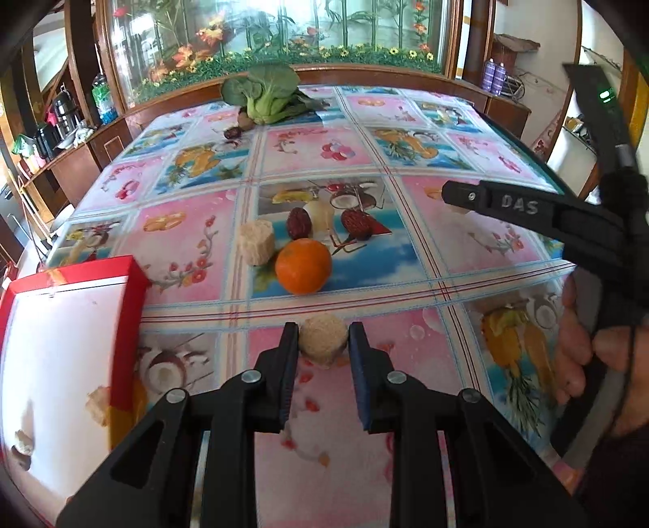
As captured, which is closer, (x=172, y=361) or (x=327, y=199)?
(x=172, y=361)

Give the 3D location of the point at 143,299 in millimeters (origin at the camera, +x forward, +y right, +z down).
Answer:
(148, -130, 23)

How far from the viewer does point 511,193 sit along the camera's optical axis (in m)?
0.07

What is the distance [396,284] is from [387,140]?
21.6cm

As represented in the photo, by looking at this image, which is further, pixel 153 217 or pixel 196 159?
pixel 196 159

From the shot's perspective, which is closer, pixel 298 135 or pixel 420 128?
pixel 298 135

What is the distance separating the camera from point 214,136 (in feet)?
1.02

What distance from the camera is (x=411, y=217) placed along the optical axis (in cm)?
19.4

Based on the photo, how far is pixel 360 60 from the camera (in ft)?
2.83

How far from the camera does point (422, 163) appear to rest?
24.8 centimetres

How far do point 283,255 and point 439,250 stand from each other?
11.5 cm

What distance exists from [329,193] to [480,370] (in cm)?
17.9

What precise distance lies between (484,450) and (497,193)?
94mm

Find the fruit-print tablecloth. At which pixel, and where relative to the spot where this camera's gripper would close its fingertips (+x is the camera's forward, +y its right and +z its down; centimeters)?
[195, 240], offset (5.3, -10.2, -5.7)

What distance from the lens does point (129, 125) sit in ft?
2.68

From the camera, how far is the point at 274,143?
11.05 inches

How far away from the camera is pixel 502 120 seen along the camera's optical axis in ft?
3.00

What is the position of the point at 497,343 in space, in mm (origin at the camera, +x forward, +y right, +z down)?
(126, 114, 49)

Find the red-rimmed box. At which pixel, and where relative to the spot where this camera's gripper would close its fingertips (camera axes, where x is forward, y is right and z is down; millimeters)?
[130, 293], offset (-1, -127, -18)
